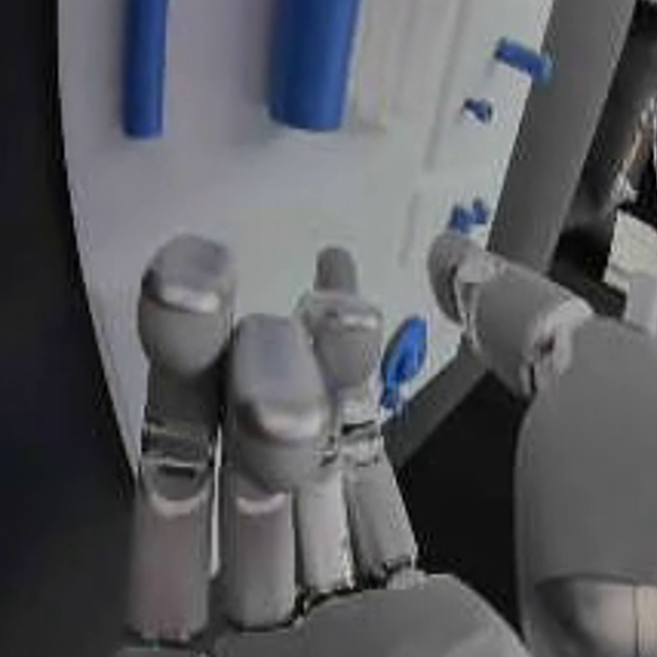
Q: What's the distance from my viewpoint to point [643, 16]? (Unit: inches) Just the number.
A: 36.3
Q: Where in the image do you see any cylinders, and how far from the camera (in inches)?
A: [314, 32], 5.4 inches
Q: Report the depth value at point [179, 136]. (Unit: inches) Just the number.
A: 5.9
